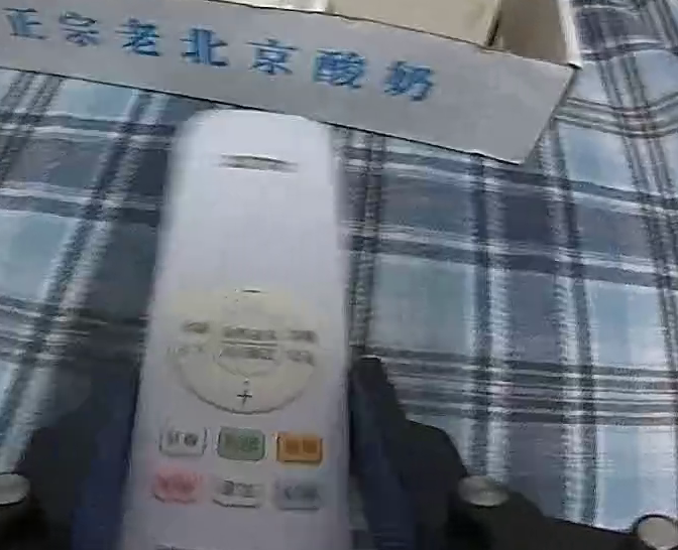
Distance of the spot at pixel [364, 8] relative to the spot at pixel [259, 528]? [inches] Just about 5.2 in.
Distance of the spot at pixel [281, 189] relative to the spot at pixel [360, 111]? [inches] Just about 1.7 in.
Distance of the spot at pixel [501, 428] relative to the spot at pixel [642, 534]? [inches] Just about 2.5 in.
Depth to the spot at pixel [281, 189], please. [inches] Approximately 5.7 in.
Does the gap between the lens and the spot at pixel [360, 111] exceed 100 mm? Yep.
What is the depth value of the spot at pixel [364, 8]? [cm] I'd say 15.9 cm.
